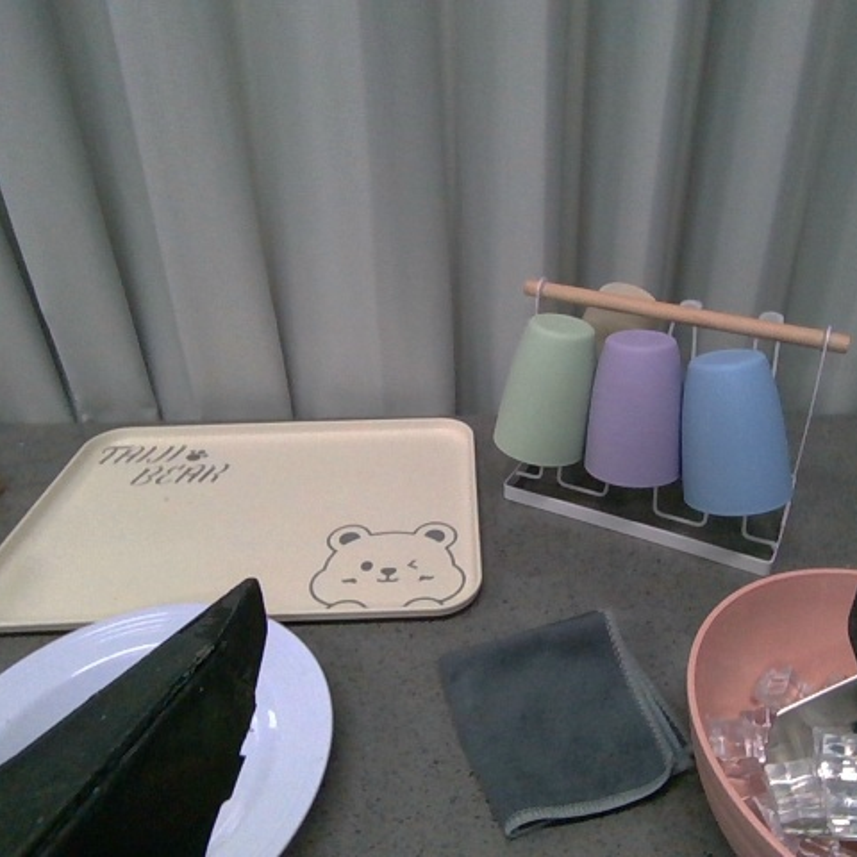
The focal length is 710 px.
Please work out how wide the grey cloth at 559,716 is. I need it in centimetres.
Somewhere near 12.3 cm.

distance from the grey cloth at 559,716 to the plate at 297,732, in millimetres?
152 mm

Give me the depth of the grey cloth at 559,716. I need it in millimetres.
Close to 425 mm.

